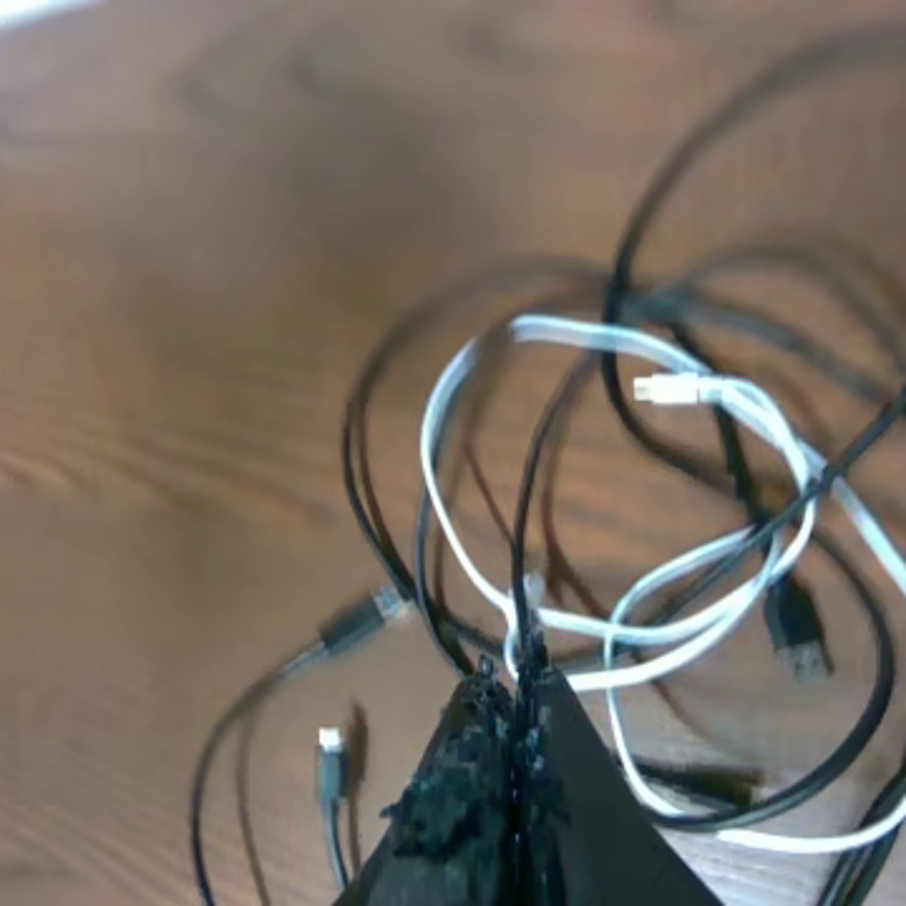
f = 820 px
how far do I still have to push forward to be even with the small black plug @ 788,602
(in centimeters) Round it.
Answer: 16 cm
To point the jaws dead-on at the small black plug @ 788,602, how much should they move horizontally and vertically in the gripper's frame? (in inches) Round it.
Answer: 4 in right / 4 in down
